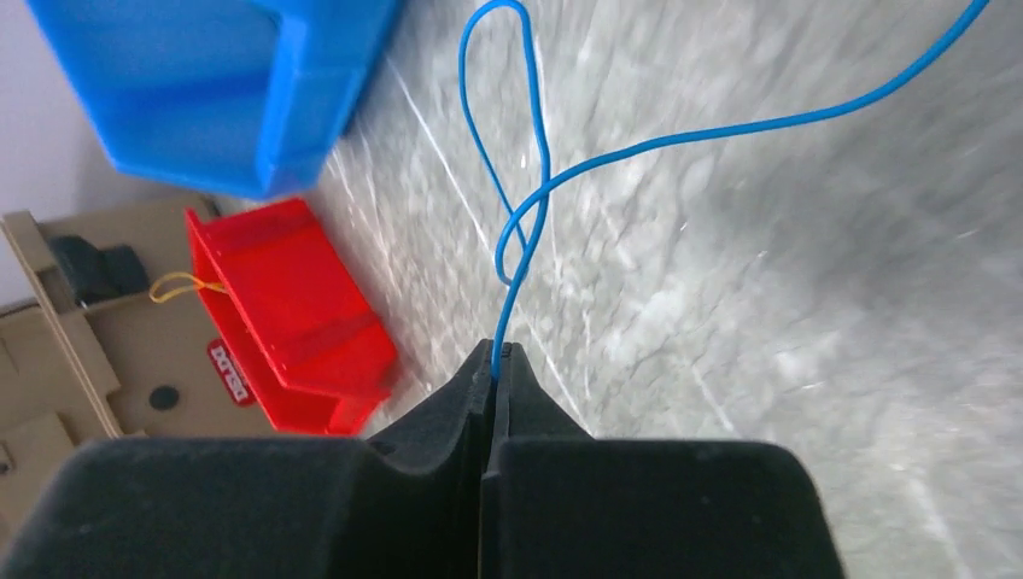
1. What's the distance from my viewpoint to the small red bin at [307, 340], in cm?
Around 34.2cm
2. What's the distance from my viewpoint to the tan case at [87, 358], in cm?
Around 46.4cm
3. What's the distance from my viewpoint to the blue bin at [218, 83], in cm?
Around 28.9cm
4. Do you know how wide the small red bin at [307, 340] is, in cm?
Around 18.0cm
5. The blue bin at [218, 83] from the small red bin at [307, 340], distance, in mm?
Around 160mm
